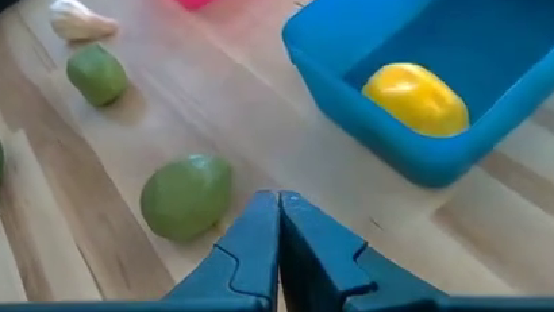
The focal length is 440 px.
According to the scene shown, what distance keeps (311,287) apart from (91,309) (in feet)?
0.154

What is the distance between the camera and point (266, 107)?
0.321 m

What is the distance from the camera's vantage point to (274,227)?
8.2cm

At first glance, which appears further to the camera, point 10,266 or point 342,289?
point 10,266

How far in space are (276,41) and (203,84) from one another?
70mm

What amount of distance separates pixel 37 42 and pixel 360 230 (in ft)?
1.299

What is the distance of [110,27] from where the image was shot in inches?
16.49

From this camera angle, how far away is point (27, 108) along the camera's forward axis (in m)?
0.389

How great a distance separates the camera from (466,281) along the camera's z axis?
0.231m

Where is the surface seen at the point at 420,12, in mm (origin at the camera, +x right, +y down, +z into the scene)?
(106, -107, 329)

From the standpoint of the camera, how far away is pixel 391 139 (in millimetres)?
238

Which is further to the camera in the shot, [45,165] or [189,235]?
[45,165]

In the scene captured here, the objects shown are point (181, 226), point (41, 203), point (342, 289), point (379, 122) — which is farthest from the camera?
point (41, 203)

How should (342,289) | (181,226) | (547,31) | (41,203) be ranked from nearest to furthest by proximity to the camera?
(342,289) < (181,226) < (547,31) < (41,203)

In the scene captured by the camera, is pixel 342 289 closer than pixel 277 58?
Yes

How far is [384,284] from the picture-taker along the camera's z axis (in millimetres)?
64

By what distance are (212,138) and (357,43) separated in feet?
0.400

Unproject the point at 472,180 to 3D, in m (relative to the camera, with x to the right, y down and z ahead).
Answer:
(0.109, 0.013, 0.257)

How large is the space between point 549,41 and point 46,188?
37.1cm

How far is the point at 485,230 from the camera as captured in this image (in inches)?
9.52

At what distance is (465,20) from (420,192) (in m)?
0.139

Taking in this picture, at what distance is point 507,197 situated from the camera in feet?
0.814

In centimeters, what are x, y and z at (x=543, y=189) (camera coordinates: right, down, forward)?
(14.2, 1.8, 24.6)
